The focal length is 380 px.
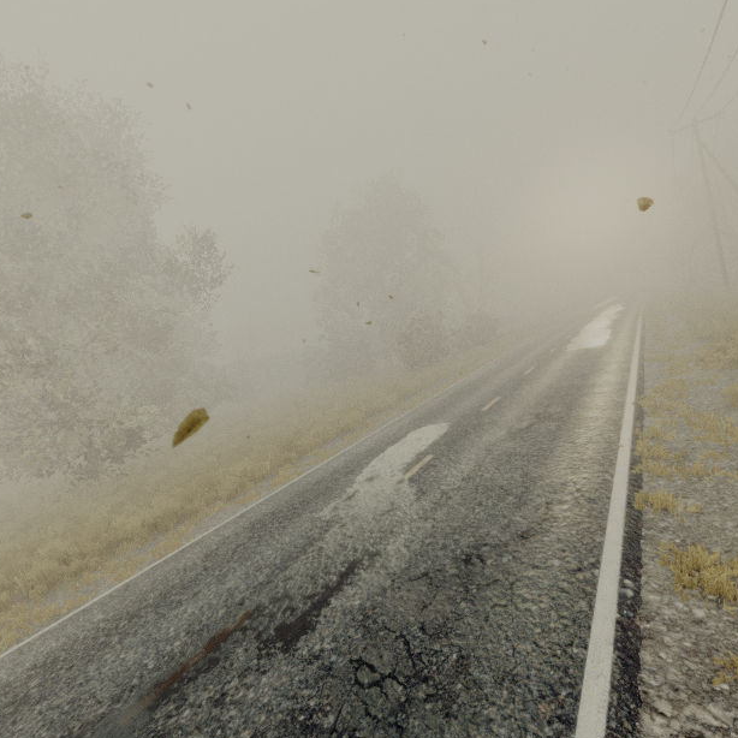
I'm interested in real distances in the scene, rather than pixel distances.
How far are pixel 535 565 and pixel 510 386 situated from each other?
1017cm

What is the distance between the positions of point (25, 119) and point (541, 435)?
19641 millimetres

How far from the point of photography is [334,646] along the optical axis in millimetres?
3794

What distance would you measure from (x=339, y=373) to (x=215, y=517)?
95.2ft

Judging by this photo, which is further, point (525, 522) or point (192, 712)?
point (525, 522)

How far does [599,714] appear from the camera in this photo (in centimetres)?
268

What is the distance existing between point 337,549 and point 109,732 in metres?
2.93

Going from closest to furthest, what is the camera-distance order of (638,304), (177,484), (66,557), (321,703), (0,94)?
(321,703) < (66,557) < (177,484) < (0,94) < (638,304)

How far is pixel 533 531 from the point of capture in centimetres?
489

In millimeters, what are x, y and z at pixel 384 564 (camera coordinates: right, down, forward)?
(189, 2514, 4950)

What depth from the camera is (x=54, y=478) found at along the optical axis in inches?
881

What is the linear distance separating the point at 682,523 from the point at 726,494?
0.94 metres

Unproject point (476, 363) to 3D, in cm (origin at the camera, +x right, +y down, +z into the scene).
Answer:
(689, -34, 2475)

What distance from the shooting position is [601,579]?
12.7ft

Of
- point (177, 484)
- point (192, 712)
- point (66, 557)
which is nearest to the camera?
point (192, 712)

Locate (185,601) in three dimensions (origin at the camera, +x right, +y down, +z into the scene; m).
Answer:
(-2.56, 3.25, 5.35)

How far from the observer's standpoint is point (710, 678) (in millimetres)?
2850

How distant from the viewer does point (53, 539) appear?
30.5ft

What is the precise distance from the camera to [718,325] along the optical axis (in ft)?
46.3

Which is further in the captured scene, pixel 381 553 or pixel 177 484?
pixel 177 484
